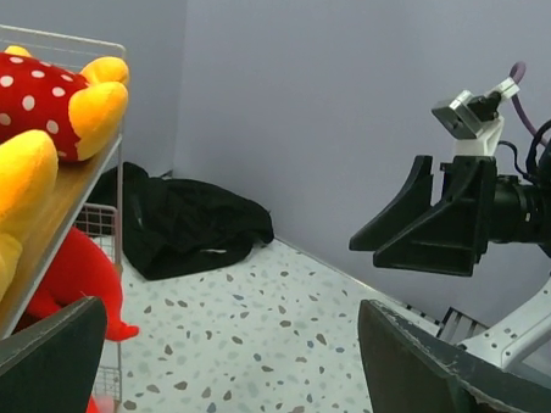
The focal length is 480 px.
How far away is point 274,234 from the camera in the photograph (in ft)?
3.584

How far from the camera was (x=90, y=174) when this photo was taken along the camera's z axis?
0.341 meters

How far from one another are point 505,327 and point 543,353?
12.24 inches

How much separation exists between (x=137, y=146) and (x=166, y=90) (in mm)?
145

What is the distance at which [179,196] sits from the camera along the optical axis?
1.024 metres

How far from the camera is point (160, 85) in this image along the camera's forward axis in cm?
106.2

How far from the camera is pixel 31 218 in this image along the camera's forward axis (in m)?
0.223

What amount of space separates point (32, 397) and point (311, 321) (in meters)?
0.781

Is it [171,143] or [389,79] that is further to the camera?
[171,143]

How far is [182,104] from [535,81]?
73.7cm

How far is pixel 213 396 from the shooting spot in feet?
2.213

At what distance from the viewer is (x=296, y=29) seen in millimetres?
914

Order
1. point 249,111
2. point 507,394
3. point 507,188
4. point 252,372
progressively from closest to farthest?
point 507,394
point 507,188
point 252,372
point 249,111

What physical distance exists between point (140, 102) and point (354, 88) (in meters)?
0.461

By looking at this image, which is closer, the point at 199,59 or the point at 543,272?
the point at 543,272

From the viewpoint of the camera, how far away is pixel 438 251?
0.409 metres

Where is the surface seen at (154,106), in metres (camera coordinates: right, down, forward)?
(-0.275, -0.226, 1.075)

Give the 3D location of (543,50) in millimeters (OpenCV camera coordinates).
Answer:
(392, -228, 717)

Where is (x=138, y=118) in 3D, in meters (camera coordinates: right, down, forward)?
(-0.304, -0.193, 1.047)

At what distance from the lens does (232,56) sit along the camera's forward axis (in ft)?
3.323

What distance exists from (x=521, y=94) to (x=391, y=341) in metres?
0.758

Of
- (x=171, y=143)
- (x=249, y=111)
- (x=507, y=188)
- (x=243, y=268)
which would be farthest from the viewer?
(x=171, y=143)

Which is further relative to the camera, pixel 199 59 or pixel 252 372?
pixel 199 59
